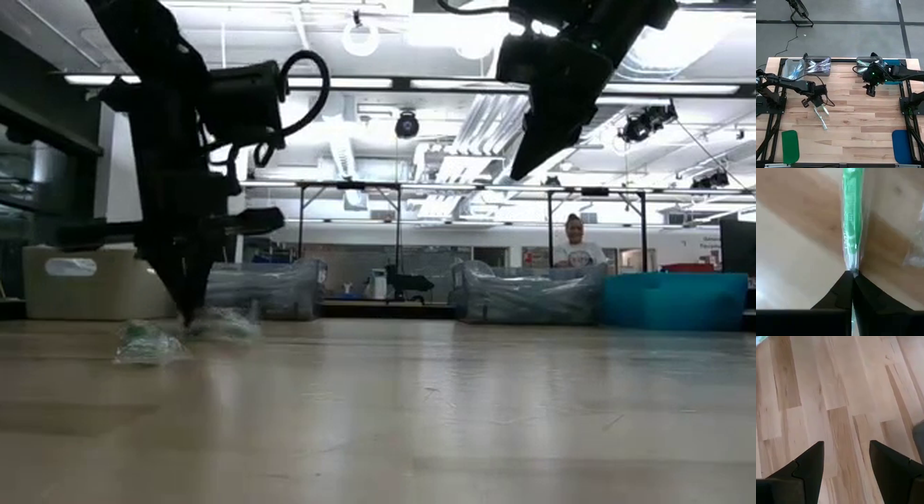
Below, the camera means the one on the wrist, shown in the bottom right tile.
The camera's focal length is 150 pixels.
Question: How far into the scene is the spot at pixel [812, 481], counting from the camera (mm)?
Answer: 70 mm

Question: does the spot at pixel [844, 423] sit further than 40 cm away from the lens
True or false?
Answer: false

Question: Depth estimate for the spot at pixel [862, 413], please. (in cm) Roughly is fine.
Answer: 29 cm

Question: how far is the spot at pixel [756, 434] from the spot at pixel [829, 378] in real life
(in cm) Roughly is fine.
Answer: 17 cm

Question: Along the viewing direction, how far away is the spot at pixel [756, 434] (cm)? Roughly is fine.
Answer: 27 cm

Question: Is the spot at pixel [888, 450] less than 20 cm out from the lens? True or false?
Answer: true

